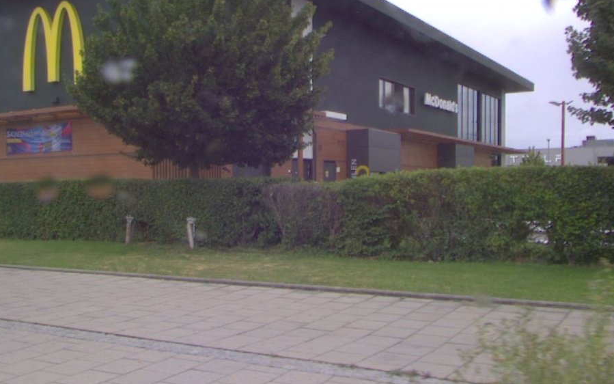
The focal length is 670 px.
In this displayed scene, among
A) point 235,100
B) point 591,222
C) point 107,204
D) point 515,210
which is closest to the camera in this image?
point 591,222

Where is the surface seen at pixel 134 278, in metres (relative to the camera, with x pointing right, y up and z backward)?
(-2.51, -1.21, -9.62)

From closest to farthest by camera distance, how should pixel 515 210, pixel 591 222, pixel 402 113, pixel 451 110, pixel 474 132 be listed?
pixel 591 222 < pixel 515 210 < pixel 402 113 < pixel 451 110 < pixel 474 132

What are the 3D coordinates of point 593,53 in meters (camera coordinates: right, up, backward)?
(3.65, 1.69, -8.74)

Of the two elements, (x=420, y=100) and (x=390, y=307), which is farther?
(x=420, y=100)

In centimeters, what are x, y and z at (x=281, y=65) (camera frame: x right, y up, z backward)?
(-52, 238, -1325)

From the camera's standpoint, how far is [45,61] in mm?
25364

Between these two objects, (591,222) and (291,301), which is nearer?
(291,301)

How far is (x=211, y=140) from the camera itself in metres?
13.5

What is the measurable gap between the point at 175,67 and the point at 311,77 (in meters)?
2.93

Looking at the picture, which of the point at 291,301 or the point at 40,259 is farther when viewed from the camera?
the point at 40,259

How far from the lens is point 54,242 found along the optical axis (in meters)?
14.9

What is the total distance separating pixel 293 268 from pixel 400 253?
2584 millimetres

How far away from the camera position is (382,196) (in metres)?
11.8

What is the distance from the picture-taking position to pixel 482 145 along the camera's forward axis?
43.3 metres

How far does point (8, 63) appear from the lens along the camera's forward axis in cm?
2650

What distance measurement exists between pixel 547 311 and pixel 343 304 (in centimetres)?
208

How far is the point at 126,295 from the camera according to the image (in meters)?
8.28

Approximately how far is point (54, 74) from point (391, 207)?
58.0ft

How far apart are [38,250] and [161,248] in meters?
2.45

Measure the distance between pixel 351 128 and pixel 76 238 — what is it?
17.7 meters

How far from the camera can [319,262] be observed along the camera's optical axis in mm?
10894

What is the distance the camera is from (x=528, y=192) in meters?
10.3
